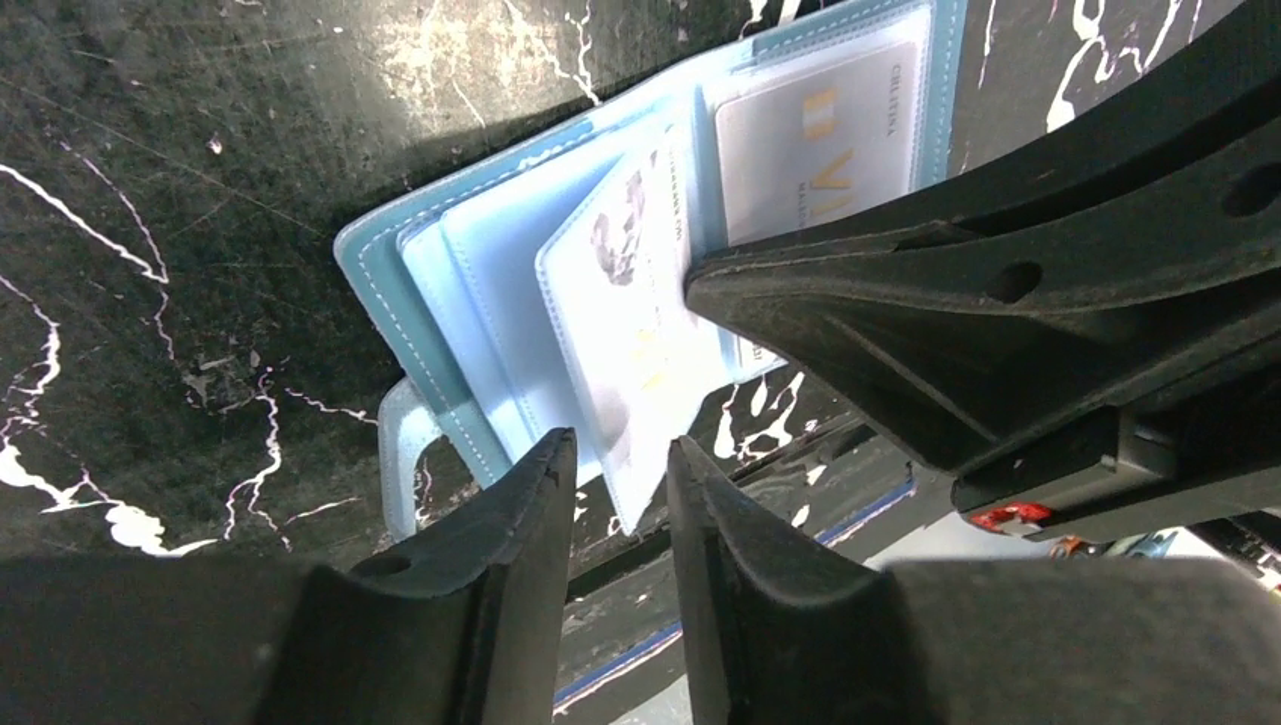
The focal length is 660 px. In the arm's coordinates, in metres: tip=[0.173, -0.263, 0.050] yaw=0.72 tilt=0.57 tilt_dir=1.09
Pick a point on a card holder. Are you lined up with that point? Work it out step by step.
Card holder: pixel (416, 256)
Where the gripper would land: (586, 406)
Offset right in the picture ≈ -0.028 m
Offset up in the picture ≈ 0.042 m
Picture right, in the arm's axes = (cos(yaw), sin(yaw)) = (cos(0.72), sin(0.72)) = (0.752, 0.659)
Picture up, in the arm's axes = (-sin(yaw), cos(yaw)) = (-0.659, 0.752)
Move = offset right × picture right + offset up × picture up = -0.028 × (0.752, 0.659) + 0.042 × (-0.659, 0.752) = (-0.049, 0.013) m
Target = tip + move = (0.173, -0.263) + (-0.049, 0.013) = (0.124, -0.250) m
Length of the move = √((-0.049)² + 0.013²) = 0.051 m
Lined up (within 0.02 m)? 0.051 ≥ 0.02, so no
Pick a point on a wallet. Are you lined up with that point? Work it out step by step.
Wallet: pixel (514, 271)
Where the gripper would land: (586, 406)
Offset right in the picture ≈ -0.008 m
Offset up in the picture ≈ 0.032 m
Picture right, in the arm's axes = (cos(yaw), sin(yaw)) = (cos(0.72), sin(0.72)) = (0.752, 0.659)
Picture up, in the arm's axes = (-sin(yaw), cos(yaw)) = (-0.659, 0.752)
Move = offset right × picture right + offset up × picture up = -0.008 × (0.752, 0.659) + 0.032 × (-0.659, 0.752) = (-0.027, 0.019) m
Target = tip + move = (0.173, -0.263) + (-0.027, 0.019) = (0.146, -0.244) m
Length of the move = √((-0.027)² + 0.019²) = 0.033 m
Lined up (within 0.02 m)? 0.033 ≥ 0.02, so no
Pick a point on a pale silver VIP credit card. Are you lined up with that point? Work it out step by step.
Pale silver VIP credit card: pixel (816, 136)
Where the gripper would land: (586, 406)
Offset right in the picture ≈ 0.076 m
Offset up in the picture ≈ 0.049 m
Picture right, in the arm's axes = (cos(yaw), sin(yaw)) = (cos(0.72), sin(0.72)) = (0.752, 0.659)
Picture up, in the arm's axes = (-sin(yaw), cos(yaw)) = (-0.659, 0.752)
Move = offset right × picture right + offset up × picture up = 0.076 × (0.752, 0.659) + 0.049 × (-0.659, 0.752) = (0.025, 0.087) m
Target = tip + move = (0.173, -0.263) + (0.025, 0.087) = (0.198, -0.176) m
Length of the move = √(0.025² + 0.087²) = 0.091 m
Lined up (within 0.02 m)? 0.091 ≥ 0.02, so no
